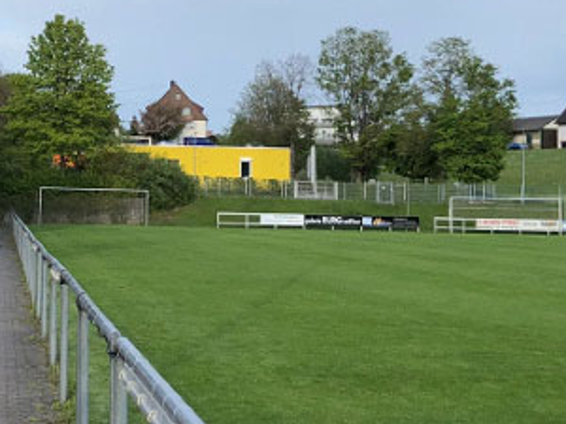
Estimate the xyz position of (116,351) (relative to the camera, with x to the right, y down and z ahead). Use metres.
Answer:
(-0.75, 0.63, 4.59)

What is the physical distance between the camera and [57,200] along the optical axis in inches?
2082

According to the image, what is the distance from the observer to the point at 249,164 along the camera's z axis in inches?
2882

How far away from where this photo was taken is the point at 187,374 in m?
9.39

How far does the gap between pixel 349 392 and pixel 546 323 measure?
6.33 meters

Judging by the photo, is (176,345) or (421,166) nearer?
(176,345)

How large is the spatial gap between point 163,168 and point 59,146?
6563 mm

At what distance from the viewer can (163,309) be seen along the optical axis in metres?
14.7

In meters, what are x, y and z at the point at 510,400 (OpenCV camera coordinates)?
(1.79, 1.52, 8.80)

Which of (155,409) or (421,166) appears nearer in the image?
(155,409)

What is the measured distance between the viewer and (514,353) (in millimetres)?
11489

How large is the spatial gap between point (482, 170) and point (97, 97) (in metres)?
29.7

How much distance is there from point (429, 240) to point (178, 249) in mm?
15021

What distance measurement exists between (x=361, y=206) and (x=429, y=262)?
36.3 metres

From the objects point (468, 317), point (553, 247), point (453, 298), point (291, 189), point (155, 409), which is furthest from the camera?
point (291, 189)

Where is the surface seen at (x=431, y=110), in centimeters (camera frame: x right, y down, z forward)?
(1092, -776, 8052)

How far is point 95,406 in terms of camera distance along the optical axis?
7.99 meters

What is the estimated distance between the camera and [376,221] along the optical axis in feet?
194

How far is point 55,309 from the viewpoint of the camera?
8831 millimetres

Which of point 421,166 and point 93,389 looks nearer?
point 93,389

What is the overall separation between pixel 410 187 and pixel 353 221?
364 inches

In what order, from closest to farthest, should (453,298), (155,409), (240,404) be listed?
(155,409) → (240,404) → (453,298)

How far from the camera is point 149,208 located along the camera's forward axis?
56.3m
